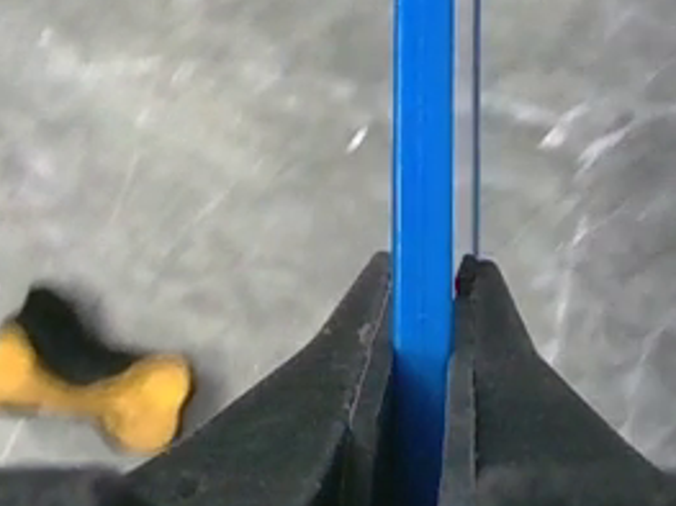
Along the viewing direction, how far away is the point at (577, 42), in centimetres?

The depth is 41.7 cm.

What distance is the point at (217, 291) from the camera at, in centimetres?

I'd estimate 43.2 cm.

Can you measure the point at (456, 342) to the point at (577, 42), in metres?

About 0.331 m, straight-line.

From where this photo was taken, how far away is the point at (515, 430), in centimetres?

Around 8.7 cm.

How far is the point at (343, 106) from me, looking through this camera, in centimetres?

It's 42.9 cm away.

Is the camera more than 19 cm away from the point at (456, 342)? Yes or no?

No

